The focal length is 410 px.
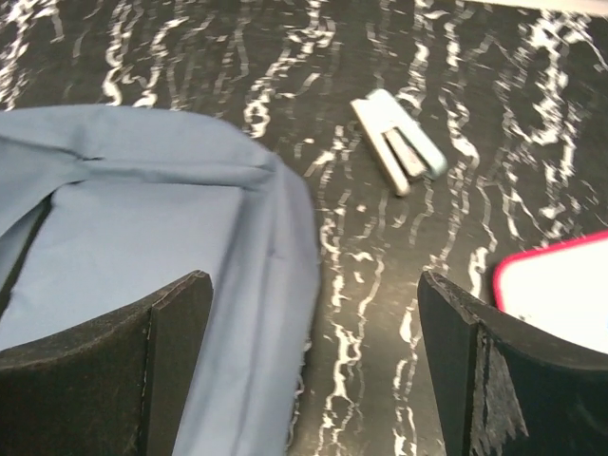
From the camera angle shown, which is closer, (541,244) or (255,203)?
(255,203)

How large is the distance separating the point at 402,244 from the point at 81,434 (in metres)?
0.344

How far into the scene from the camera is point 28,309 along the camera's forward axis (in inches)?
12.46

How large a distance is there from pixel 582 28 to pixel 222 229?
428mm

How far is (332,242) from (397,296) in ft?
0.263

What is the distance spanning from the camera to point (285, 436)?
30.2cm

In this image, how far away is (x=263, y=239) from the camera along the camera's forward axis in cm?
31.8

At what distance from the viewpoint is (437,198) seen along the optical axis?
15.60 inches

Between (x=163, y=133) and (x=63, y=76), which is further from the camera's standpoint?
(x=63, y=76)

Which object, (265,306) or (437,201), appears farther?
(437,201)

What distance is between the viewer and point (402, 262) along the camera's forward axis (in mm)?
387

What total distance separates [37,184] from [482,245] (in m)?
0.400

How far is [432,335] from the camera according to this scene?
0.125m

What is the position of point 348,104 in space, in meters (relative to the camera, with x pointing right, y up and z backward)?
(0.047, 0.131, -0.433)

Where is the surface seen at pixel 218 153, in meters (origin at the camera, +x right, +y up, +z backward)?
(-0.069, 0.061, -0.343)

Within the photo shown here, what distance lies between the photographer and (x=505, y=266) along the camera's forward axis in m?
0.345

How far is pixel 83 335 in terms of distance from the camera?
9.0 centimetres

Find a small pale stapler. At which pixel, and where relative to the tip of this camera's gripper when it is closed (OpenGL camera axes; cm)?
[399, 141], offset (8.8, 10.2, -24.0)
